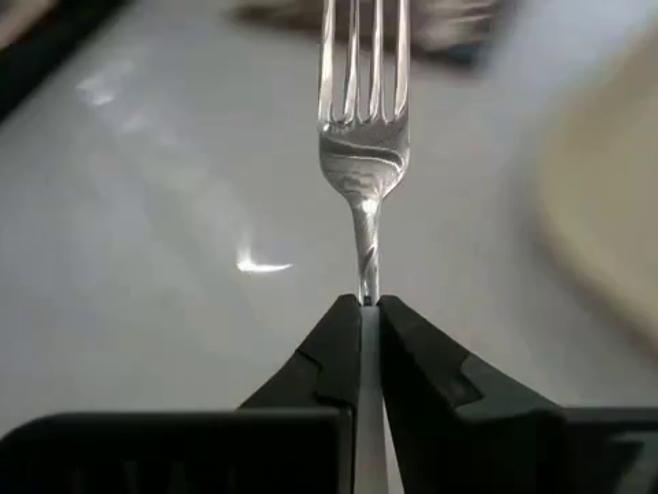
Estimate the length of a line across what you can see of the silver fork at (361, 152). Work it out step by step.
Physical span ≈ 2.3 cm
Endpoints: (320, 152), (409, 152)
Apparent span = 409 − 320 = 89 px
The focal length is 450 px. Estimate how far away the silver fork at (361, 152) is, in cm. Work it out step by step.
Depth = focal length × physical span / apparent span = 450 × 2.3 / 89 = 11.6 cm
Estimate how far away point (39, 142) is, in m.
0.41
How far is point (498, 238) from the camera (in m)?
0.23
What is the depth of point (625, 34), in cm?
25.1
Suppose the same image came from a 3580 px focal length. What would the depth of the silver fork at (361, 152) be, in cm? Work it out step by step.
Depth = focal length × physical span / apparent span = 3580 × 2.3 / 89 = 92.5 cm
